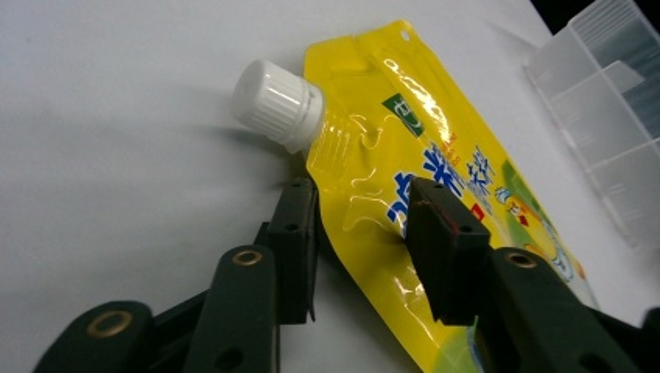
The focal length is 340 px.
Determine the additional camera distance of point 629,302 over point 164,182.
The gap is 15.4 cm.
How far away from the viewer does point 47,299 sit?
Roughly 6.8 cm.
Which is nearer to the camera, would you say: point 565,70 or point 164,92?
It looks like point 164,92 is nearer.
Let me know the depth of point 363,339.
The depth is 10.7 cm.
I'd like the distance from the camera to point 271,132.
Estimated at 9.1 cm.
